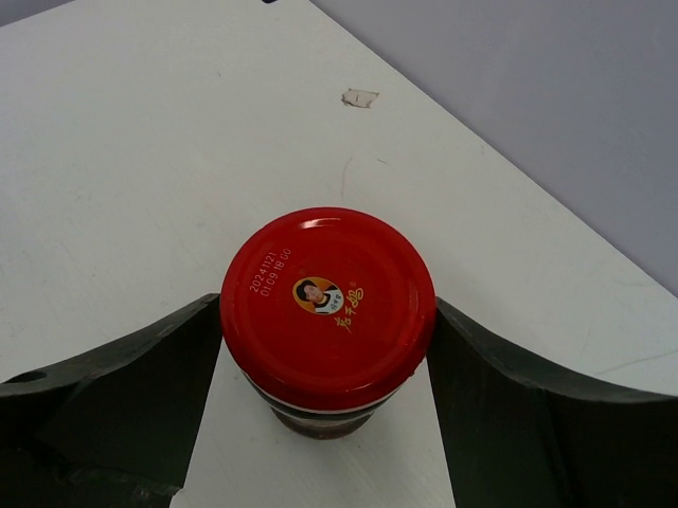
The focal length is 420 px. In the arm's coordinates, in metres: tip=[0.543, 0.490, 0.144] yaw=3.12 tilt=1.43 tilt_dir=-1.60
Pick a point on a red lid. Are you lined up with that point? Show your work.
Red lid: pixel (328, 296)
Where the gripper would land if it went straight down: (321, 306)
Error right in the image ≈ 0.002 m
Error up in the image ≈ -0.010 m (as if seen from straight overhead; perspective puts the point's pixel above the landing spot)
Image right, in the arm's axes = (cos(yaw), sin(yaw)) = (cos(3.12), sin(3.12)) = (-1.000, 0.022)
Image up, in the arm's axes = (-sin(yaw), cos(yaw)) = (-0.022, -1.000)
Move = error right · image right + error up · image up = 0.002 · (-1.000, 0.022) + (-0.010) · (-0.022, -1.000) = (-0.002, 0.010) m
Goal = tip + move = (0.543, 0.490) + (-0.002, 0.010) = (0.541, 0.500) m
Length of the move = √((-0.002)² + 0.010²) = 0.010 m
Lined up (within 0.02 m)? 0.010 < 0.02, so yes
